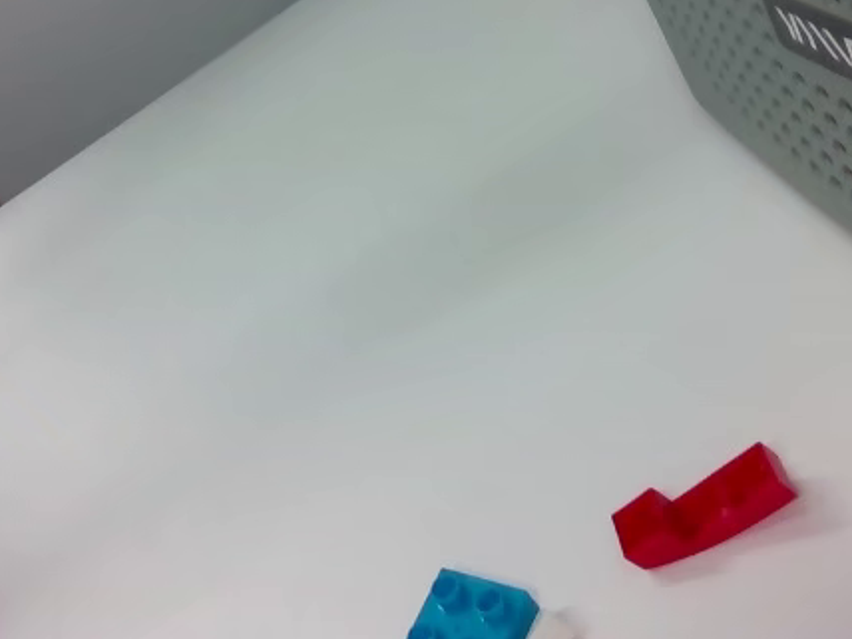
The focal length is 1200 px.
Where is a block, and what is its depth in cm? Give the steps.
Pixel: (470, 612)
Edge pixels: (421, 610), (536, 610)
Size in pixels = 536 - 421 = 115 px
Physical size ≈ 3.4 cm
Distance from the camera = focal length * physical size / size in pixels = 1200 * 3.4 / 115 = 35.5 cm
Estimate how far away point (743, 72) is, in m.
0.382
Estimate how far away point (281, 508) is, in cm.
43.4
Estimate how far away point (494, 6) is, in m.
0.613
